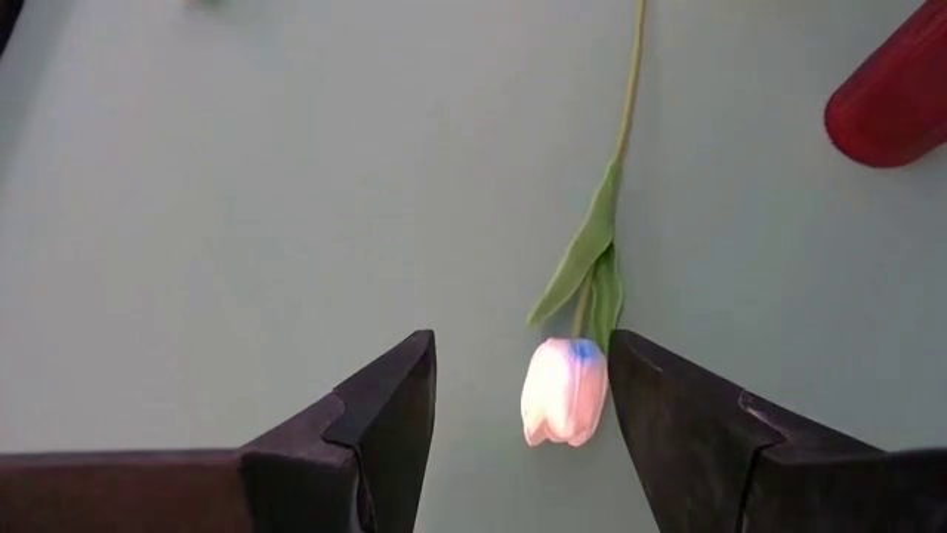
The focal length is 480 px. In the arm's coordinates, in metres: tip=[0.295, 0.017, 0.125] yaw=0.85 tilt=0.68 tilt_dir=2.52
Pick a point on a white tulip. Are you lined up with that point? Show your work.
White tulip: pixel (564, 391)
Going straight down, the gripper lands at: (522, 391)
Gap right in the image ~ 0.017 m
Gap up in the image ~ -0.001 m
Image right, in the arm's axes = (cos(yaw), sin(yaw)) = (cos(0.85), sin(0.85)) = (0.660, 0.751)
Image up, in the arm's axes = (-sin(yaw), cos(yaw)) = (-0.751, 0.660)
Move = gap right * image right + gap up * image up = 0.017 * (0.660, 0.751) + (-0.001) * (-0.751, 0.660) = (0.012, 0.012) m
Goal = tip + move = (0.295, 0.017) + (0.012, 0.012) = (0.307, 0.029) m
Length of the move = sqrt(0.012**2 + 0.012**2) = 0.017 m
Lined up (within 0.02 m)? 0.017 < 0.02, so yes
